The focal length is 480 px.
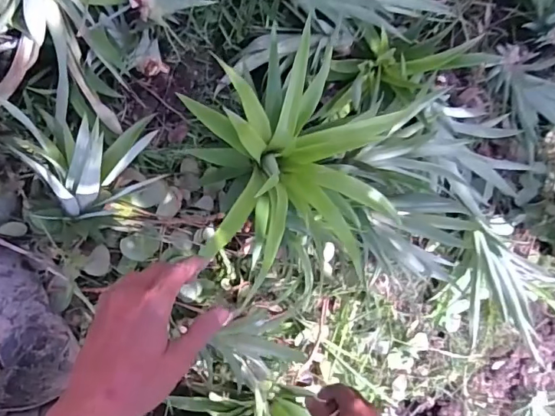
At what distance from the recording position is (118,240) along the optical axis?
727 millimetres

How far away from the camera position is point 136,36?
629 millimetres

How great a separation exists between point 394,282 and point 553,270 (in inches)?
21.60

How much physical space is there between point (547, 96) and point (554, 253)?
1.348 feet

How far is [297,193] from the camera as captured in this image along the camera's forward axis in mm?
726

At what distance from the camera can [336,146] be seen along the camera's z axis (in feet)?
2.371

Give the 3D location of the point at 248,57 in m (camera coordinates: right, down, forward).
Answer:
(-0.052, -0.264, 0.838)

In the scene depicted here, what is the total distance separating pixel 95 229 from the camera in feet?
2.224

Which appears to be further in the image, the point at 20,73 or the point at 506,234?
the point at 506,234

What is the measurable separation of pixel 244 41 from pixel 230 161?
22.2 cm

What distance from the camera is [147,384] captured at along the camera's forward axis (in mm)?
339

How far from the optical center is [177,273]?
390 millimetres

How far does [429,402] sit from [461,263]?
1.652 feet

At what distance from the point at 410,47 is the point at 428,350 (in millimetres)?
853

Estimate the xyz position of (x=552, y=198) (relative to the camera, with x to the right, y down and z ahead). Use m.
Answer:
(0.691, -0.023, 1.267)

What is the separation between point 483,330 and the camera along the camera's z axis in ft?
4.425

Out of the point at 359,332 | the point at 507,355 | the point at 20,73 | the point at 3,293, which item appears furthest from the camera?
the point at 507,355

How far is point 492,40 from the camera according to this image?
1.165 meters

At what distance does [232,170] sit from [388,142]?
27.6 cm

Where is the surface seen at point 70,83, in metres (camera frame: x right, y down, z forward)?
(-0.263, -0.158, 0.584)

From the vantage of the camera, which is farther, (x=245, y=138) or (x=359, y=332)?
(x=359, y=332)

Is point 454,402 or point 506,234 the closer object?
point 506,234

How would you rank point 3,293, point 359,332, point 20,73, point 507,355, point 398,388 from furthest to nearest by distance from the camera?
point 507,355 > point 398,388 > point 359,332 > point 3,293 > point 20,73
